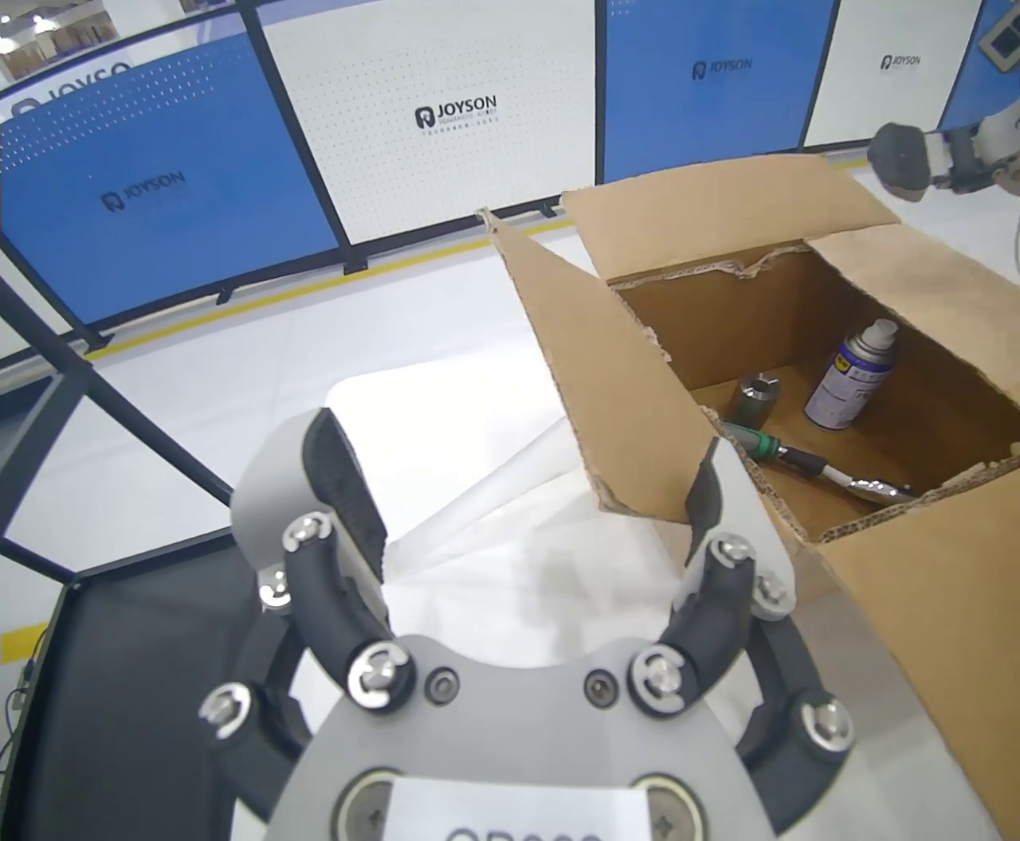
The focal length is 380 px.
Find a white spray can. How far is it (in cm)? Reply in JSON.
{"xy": [850, 376], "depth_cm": 31.8}
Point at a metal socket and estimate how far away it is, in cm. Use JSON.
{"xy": [758, 396], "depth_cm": 32.3}
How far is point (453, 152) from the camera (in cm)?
188.6
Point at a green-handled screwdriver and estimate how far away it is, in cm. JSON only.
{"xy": [798, 462], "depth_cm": 32.3}
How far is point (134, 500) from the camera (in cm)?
115.9
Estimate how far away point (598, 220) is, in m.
0.34
